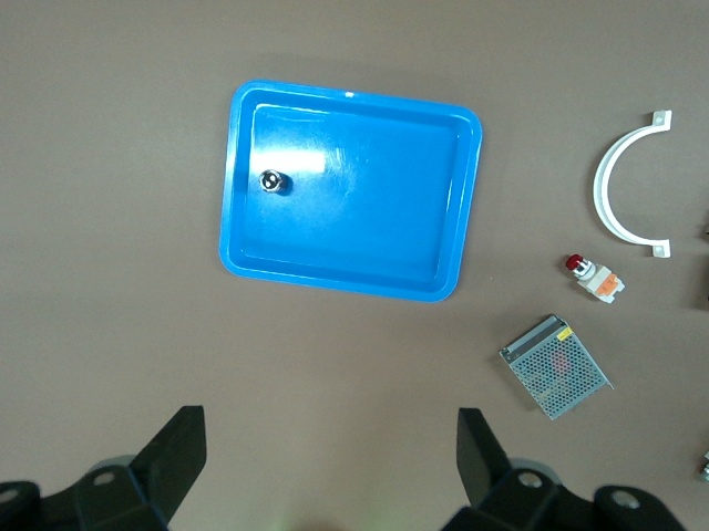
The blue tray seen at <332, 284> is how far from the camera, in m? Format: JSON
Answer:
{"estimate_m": 0.600}
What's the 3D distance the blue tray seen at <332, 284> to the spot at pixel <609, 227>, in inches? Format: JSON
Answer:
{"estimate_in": 15.5}
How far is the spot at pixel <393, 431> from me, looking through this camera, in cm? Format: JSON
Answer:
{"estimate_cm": 66.5}
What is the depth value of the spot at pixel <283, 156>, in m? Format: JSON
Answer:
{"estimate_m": 0.598}
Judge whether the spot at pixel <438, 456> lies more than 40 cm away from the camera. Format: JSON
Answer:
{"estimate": true}
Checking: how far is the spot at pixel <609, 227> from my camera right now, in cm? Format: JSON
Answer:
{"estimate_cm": 59.5}
